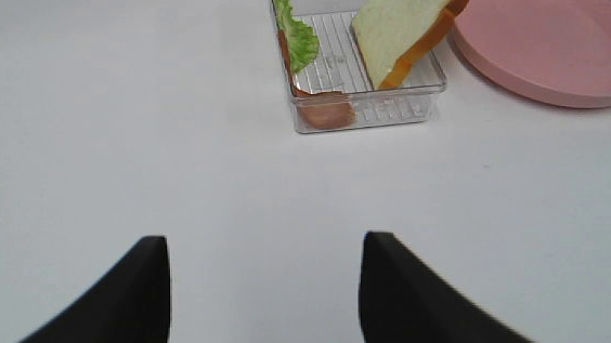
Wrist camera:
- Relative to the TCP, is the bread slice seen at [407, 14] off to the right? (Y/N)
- Y.
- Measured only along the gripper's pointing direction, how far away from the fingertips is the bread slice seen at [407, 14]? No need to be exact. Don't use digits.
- Thirty-nine centimetres.
